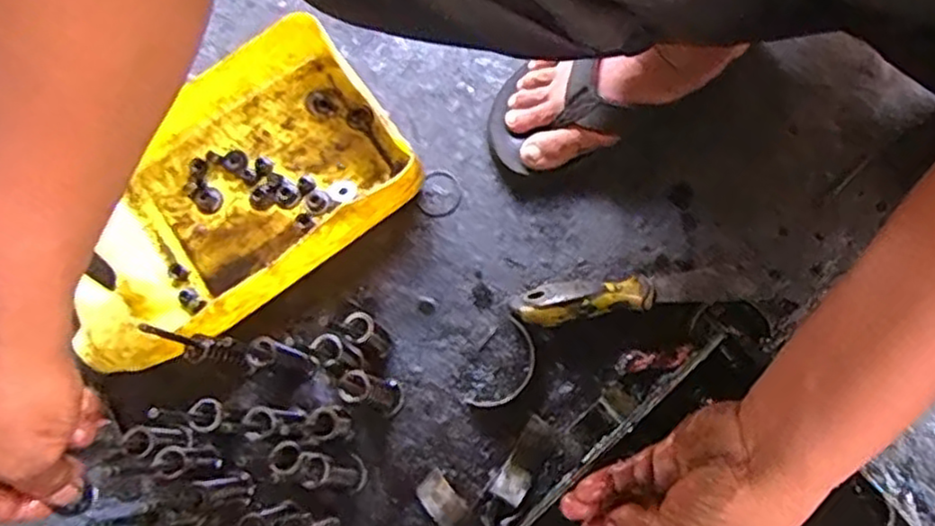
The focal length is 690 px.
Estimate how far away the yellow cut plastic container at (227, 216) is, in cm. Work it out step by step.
Opposite edges: (74, 351), (394, 124)
Actual span ≈ 31.7 cm
Span in pixels = √((394 − 74)² + (351 − 124)²) = 392 px
Depth = focal length × actual span ÷ span in pixels = 690 × 31.7 ÷ 392 = 55.8 cm
